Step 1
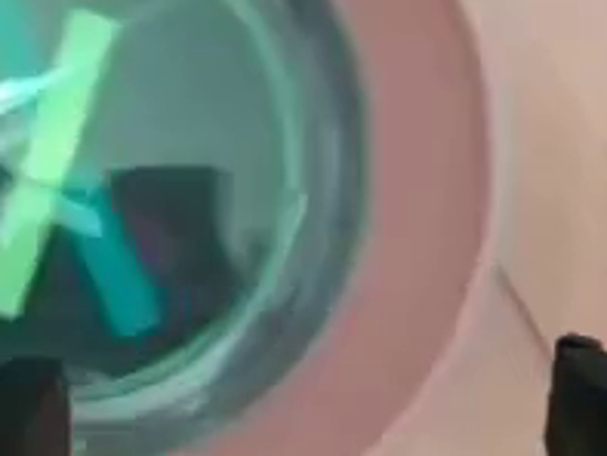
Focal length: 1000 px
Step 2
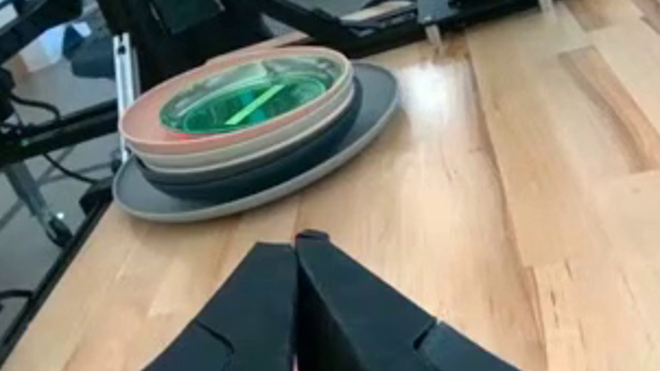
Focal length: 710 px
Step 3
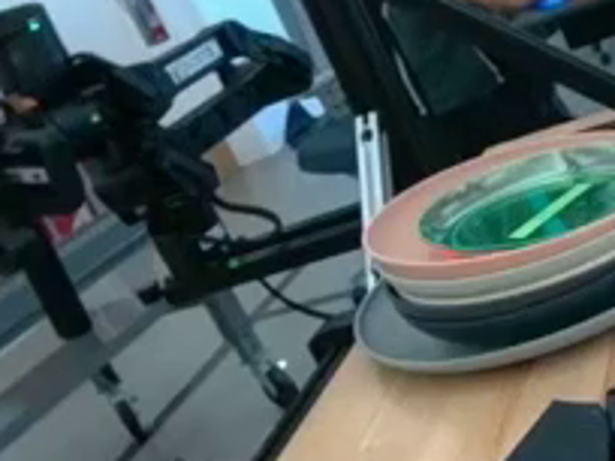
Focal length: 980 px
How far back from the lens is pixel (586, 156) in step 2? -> around 45.2 centimeters
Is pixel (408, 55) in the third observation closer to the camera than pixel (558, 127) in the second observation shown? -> no
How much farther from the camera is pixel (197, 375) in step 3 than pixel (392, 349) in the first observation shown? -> 278.8 centimeters
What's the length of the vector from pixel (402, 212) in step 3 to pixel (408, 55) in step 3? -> around 22.0 centimeters
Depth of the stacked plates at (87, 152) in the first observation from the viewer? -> around 25.1 centimeters
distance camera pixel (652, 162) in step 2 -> around 42.5 centimeters
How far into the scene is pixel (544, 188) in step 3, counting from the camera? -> around 61.0 centimeters
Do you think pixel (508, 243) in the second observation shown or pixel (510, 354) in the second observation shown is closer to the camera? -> pixel (510, 354) in the second observation shown
